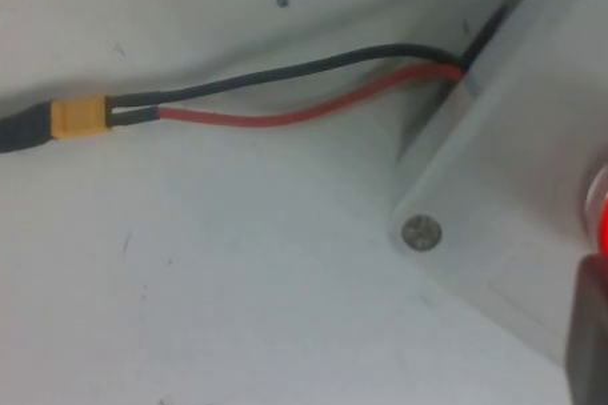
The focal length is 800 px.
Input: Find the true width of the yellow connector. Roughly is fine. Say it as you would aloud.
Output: ten millimetres
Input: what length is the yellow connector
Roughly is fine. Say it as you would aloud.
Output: sixteen millimetres
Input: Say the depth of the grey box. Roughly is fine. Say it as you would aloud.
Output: one hundred forty millimetres
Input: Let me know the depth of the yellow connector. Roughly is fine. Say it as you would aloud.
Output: two hundred twenty-three millimetres
